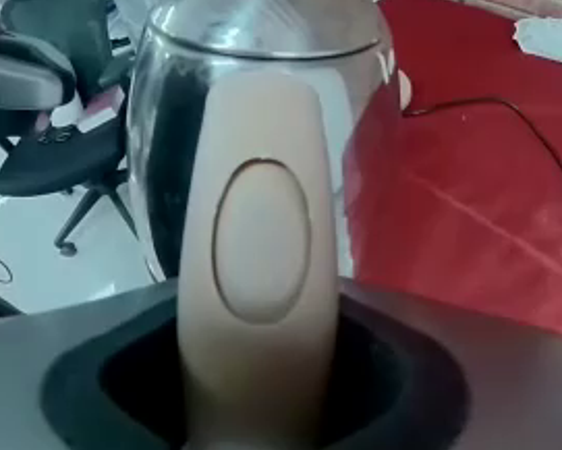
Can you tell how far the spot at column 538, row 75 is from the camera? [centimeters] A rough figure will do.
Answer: The depth is 46 cm.
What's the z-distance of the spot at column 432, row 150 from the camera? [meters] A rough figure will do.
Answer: The depth is 0.41 m.
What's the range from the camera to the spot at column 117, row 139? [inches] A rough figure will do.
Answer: About 35 in.
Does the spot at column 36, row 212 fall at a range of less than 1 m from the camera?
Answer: No.
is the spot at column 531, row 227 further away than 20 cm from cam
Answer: Yes.
